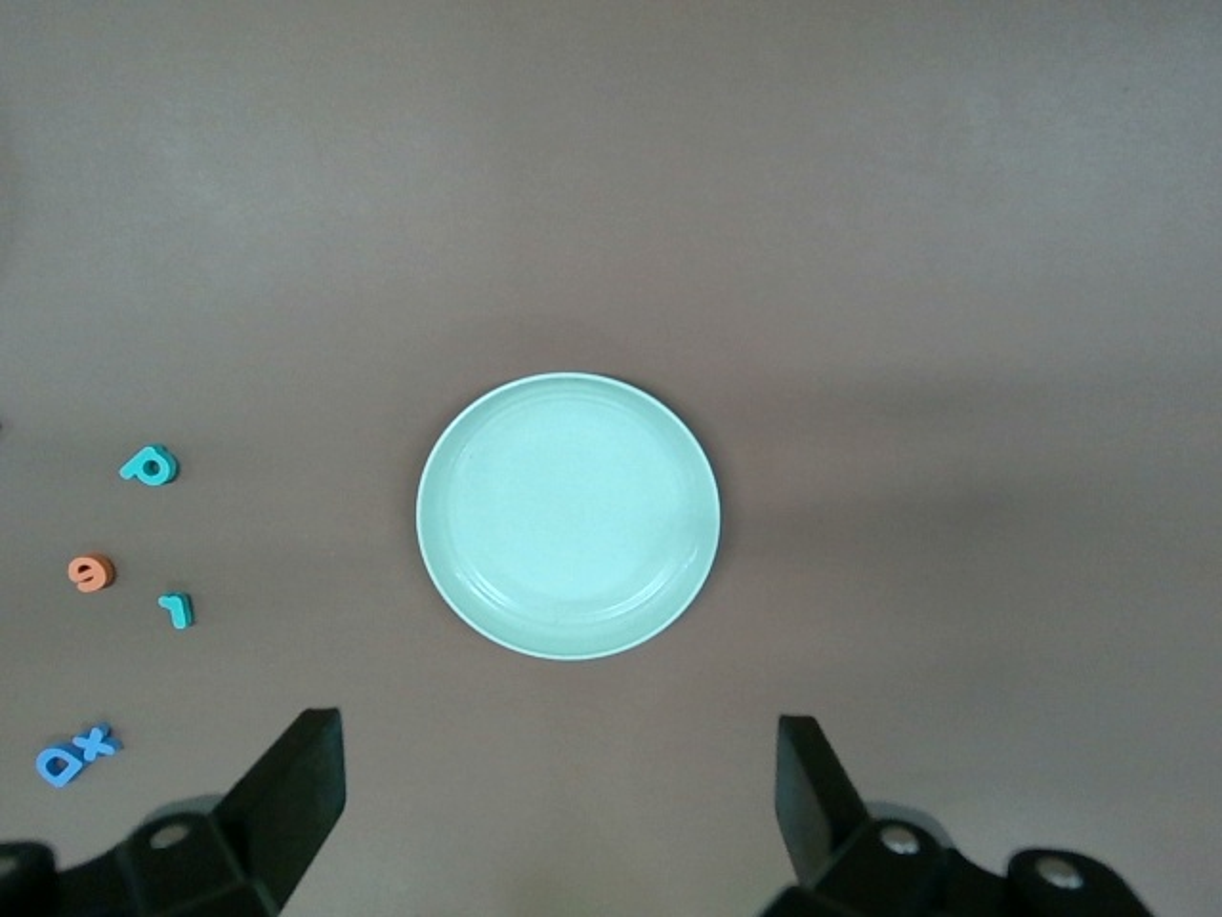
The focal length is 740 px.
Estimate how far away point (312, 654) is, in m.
0.536
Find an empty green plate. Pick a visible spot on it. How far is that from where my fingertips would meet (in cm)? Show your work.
Where the fingertips would meet: at (567, 730), depth ~ 16.4 cm
Empty green plate: at (568, 518), depth ~ 50.3 cm
Ahead = object depth - fingertip depth = 50.3 - 16.4 = 33.9 cm
Right of the fingertips ~ -2.2 cm
Down from the fingertips ~ -2.1 cm
Total distance = sqrt(ahead**2 + right**2 + down**2) = sqrt(33.9**2 + (-2.2)**2 + (-2.1)**2) = 34.0 cm
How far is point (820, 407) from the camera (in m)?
0.488
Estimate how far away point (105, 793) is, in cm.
56.6
